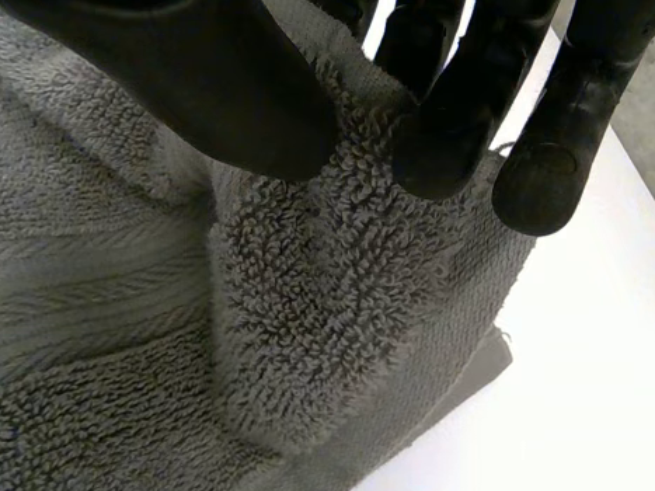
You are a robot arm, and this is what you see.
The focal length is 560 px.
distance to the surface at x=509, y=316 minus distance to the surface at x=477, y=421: 4.6 cm
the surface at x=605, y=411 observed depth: 31.7 cm
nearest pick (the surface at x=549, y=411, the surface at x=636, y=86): the surface at x=549, y=411
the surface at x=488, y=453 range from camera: 24.7 cm
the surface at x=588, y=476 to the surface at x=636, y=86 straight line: 43.6 cm
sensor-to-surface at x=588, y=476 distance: 28.3 cm
